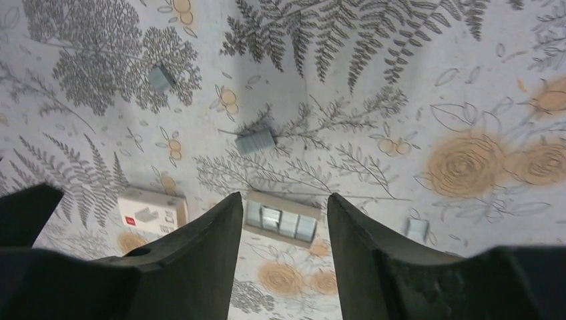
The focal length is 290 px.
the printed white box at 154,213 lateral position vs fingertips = 10.5 centimetres left.
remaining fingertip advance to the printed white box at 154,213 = 3.5 centimetres.
